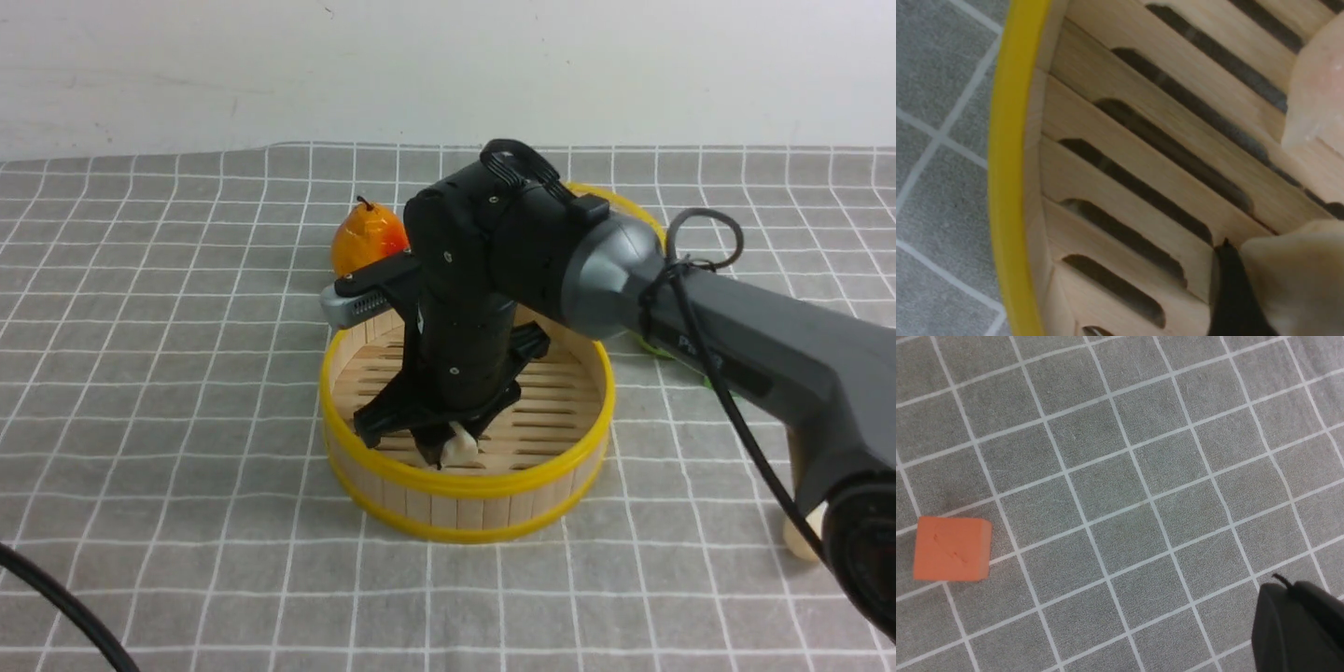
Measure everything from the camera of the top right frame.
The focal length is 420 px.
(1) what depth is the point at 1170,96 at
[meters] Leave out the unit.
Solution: 0.116
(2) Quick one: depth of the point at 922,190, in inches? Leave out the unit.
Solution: 5.6
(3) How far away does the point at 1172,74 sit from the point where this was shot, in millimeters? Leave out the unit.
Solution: 115
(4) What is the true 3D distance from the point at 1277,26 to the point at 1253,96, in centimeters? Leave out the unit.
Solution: 1.9
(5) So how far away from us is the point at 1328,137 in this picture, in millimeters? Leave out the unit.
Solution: 118
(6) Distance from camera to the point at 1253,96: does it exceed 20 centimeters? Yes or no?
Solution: no
